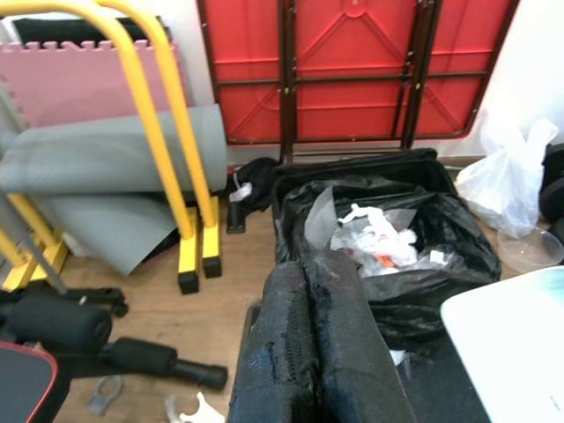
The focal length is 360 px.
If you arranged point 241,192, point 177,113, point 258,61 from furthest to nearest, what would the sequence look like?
point 241,192
point 258,61
point 177,113

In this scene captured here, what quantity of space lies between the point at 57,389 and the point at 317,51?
3.255 ft

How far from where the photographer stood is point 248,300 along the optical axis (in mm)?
1025

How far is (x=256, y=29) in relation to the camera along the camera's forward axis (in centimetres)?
100.9

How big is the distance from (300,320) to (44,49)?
1293mm

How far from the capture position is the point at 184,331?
964 millimetres

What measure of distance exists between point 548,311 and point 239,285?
0.821 meters

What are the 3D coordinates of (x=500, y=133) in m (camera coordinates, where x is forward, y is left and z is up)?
(1.152, -0.692, 0.251)

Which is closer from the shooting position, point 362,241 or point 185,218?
point 362,241

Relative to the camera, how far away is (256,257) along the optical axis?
1.143m

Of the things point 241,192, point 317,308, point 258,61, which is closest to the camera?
point 317,308

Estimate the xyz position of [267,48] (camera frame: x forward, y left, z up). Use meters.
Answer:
(1.043, 0.054, 0.474)

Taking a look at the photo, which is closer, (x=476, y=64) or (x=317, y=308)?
(x=317, y=308)

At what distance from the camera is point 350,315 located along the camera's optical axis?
70 mm

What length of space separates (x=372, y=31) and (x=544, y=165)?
73.9 cm

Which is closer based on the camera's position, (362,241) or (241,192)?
(362,241)

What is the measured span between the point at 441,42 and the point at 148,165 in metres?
0.906

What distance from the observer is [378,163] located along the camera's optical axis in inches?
38.29

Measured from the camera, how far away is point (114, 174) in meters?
0.976

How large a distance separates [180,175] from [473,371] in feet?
2.941

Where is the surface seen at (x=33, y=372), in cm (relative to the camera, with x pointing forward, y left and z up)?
(40.1, 28.4, -18.1)

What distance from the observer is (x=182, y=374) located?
2.754 feet

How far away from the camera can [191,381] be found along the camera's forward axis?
2.754 feet
